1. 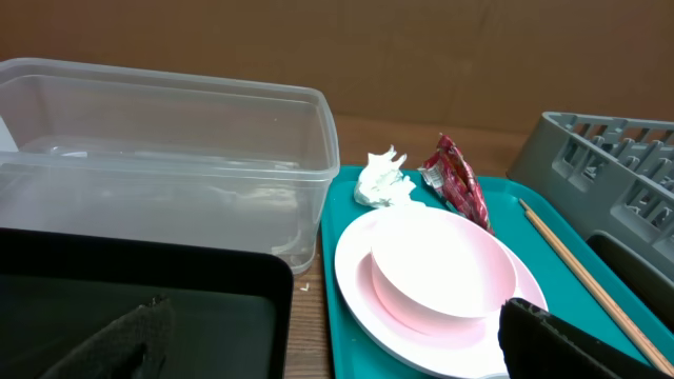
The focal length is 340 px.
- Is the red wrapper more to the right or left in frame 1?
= right
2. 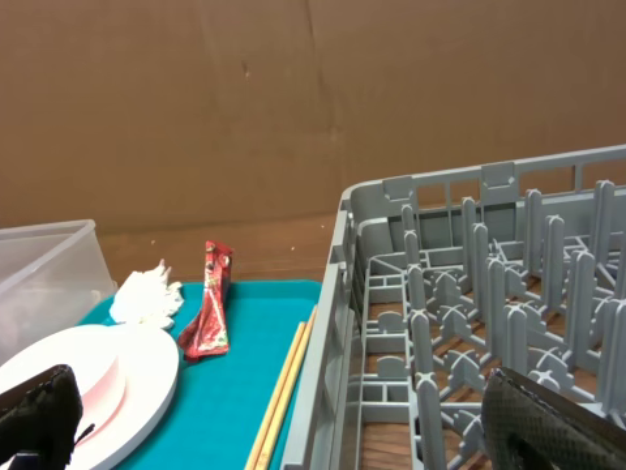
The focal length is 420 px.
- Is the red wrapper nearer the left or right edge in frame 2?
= left
